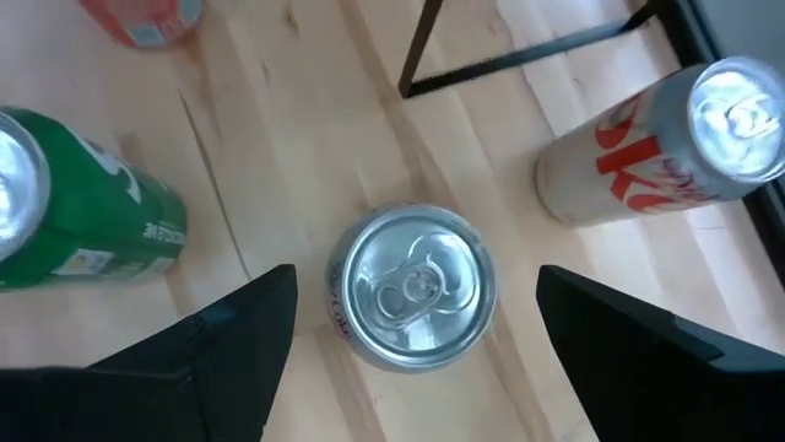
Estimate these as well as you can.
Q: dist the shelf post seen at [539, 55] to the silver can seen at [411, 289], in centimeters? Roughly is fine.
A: 24 cm.
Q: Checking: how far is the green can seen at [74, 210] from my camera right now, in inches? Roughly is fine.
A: 5 in.
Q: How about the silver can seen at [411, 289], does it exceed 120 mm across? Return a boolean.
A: False
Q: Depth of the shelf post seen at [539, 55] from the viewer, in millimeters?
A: 293 mm.
